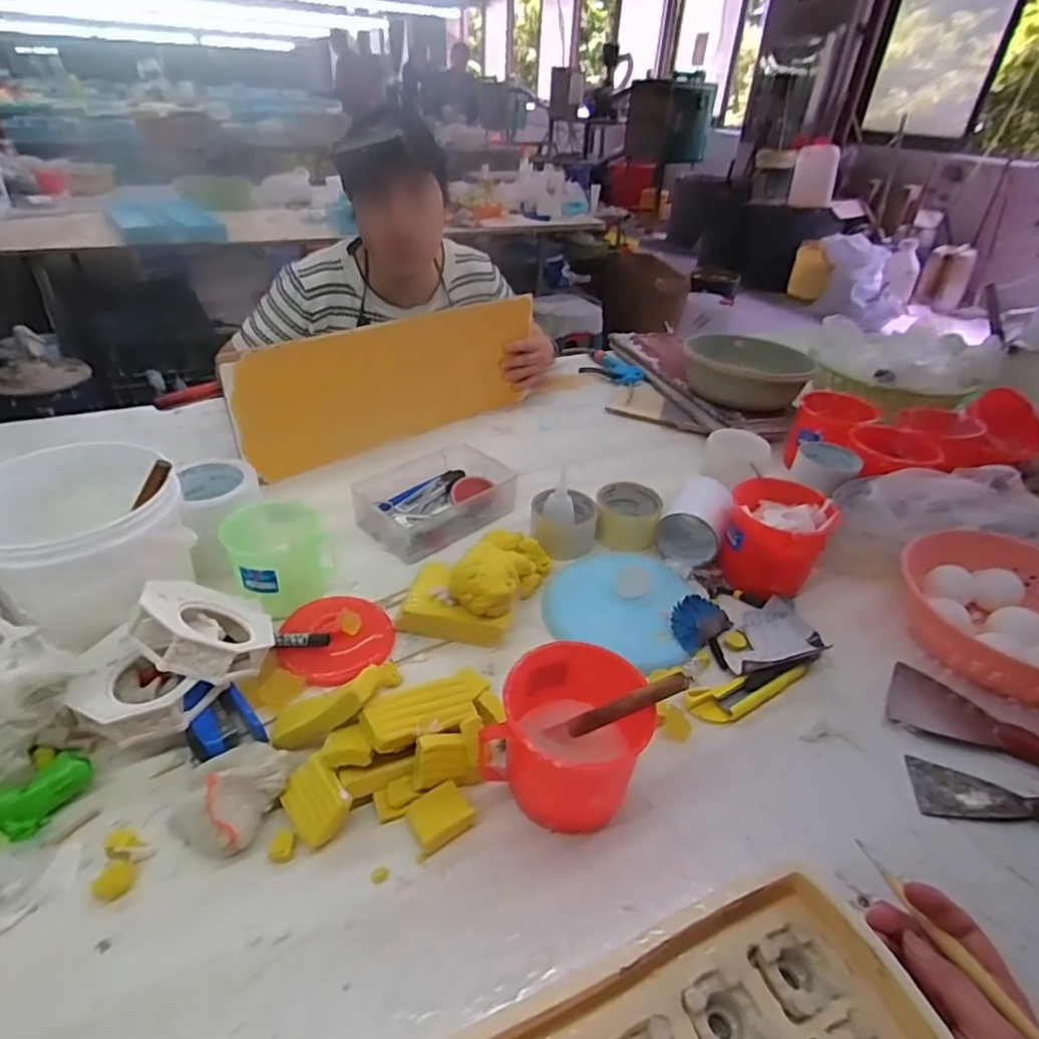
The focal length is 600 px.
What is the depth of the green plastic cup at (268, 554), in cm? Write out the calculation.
Edge pixels: (246, 505), (291, 613)
Actual size ≈ 13.2 cm
Size in pixels = √((291 - 246)² + (613 - 505)²) = 117 px
Distance from the camera = focal length × actual size / size in pixels = 600 × 13.2 / 117 = 67.7 cm
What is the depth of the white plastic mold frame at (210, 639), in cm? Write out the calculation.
Edge pixels: (129, 632), (274, 632)
Actual size ≈ 13.5 cm
Size in pixels = 274 - 129 = 145 px
Distance from the camera = focal length × actual size / size in pixels = 600 × 13.5 / 145 = 55.9 cm
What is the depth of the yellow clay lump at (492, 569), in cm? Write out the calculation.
Edge pixels: (463, 608), (533, 538)
Actual size ≈ 11.3 cm
Size in pixels = √((533 - 463)² + (608 - 538)²) = 99 px
Distance from the camera = focal length × actual size / size in pixels = 600 × 11.3 / 99 = 68.5 cm
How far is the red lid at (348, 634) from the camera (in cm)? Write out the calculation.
Edge pixels: (274, 650), (392, 650)
Actual size ≈ 12.5 cm
Size in pixels = 392 - 274 = 118 px
Distance from the camera = focal length × actual size / size in pixels = 600 × 12.5 / 118 = 63.6 cm
